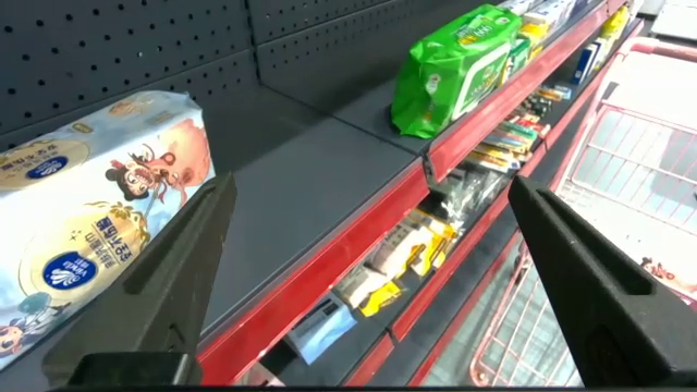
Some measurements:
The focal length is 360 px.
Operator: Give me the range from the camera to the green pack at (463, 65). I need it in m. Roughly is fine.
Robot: 0.37 metres.
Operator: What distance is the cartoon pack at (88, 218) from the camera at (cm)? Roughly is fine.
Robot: 23 centimetres.
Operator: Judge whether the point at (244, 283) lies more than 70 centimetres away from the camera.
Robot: No.
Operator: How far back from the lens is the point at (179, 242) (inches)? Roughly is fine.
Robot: 4 inches.
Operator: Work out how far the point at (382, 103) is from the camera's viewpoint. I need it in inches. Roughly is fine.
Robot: 19 inches.
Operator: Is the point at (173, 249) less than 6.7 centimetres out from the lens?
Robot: No.
